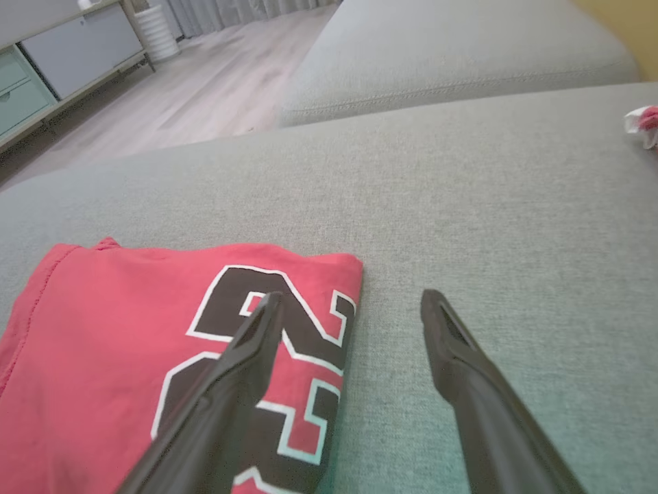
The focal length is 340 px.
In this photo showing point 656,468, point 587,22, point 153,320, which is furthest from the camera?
point 587,22

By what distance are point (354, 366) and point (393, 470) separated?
4.7cm

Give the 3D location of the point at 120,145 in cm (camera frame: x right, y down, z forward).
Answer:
(-98.8, -47.9, 168.2)

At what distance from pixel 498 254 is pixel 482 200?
0.048 metres

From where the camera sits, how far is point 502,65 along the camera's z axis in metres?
0.467

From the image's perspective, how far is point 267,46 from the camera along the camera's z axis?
2470 mm

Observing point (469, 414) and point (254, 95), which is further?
point (254, 95)

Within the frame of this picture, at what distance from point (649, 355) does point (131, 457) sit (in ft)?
0.693

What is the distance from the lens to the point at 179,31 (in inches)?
141.91

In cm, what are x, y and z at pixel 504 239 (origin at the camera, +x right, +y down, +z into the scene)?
(10.1, -0.5, 18.8)

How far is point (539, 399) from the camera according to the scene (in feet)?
0.423

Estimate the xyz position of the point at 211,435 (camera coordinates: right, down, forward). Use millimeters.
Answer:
(-22, 35, 61)

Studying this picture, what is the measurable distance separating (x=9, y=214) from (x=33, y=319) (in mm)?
317

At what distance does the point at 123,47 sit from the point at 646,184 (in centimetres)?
311.1

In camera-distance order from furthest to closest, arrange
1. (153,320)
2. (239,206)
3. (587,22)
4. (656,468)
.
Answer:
(587,22), (239,206), (153,320), (656,468)

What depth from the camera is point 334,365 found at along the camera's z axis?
5.61 inches

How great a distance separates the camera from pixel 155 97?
2202mm

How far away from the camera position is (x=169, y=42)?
9.751 ft

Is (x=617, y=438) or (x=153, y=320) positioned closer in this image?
(x=617, y=438)

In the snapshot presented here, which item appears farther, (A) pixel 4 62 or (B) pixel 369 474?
(A) pixel 4 62

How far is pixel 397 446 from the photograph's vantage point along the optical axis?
0.132 meters

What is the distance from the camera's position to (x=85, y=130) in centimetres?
204.1

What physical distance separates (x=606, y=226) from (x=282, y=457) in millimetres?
203
